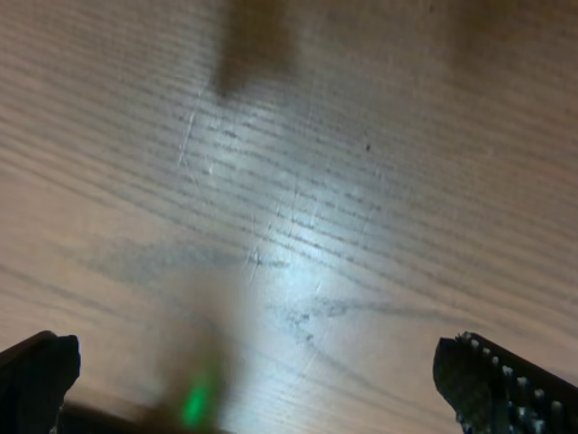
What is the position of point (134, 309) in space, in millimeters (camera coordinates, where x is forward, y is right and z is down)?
(218, -89, 53)

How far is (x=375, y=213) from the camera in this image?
0.169 metres

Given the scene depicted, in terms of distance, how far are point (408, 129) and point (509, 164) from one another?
41 millimetres

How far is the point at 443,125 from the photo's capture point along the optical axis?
147 mm

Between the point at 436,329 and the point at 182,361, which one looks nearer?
the point at 436,329

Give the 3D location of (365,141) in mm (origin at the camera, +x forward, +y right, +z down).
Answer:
(152, 29, -29)

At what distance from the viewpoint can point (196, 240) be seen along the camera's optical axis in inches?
7.34

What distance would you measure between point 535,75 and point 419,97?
0.036 m

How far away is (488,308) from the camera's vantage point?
191mm

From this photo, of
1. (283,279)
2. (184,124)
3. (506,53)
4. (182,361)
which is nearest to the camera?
(506,53)

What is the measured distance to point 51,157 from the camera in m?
0.169

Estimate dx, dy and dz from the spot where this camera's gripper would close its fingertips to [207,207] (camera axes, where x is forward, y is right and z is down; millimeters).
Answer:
(81, -29, -38)

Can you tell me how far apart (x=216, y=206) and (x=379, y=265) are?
0.080 m

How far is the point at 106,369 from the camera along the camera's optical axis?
0.834 feet

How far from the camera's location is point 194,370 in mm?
243

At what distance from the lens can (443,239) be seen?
17.3cm

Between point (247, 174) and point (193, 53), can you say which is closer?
point (193, 53)

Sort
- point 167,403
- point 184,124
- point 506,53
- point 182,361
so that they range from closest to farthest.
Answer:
point 506,53 < point 184,124 < point 182,361 < point 167,403

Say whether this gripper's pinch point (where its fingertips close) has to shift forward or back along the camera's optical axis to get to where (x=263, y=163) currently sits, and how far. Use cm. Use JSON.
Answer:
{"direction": "forward", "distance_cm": 6.6}

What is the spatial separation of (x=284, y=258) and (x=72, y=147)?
0.108 m

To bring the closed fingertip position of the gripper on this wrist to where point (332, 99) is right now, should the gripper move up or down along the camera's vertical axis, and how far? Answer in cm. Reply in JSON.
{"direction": "up", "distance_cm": 7.7}

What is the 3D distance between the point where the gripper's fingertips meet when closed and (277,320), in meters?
0.118

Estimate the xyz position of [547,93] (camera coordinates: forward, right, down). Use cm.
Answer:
(13.8, 8.7, -4.2)

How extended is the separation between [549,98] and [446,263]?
0.076m

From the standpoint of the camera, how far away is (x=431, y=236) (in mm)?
173

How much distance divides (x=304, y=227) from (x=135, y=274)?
9.6 cm

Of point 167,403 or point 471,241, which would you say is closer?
point 471,241
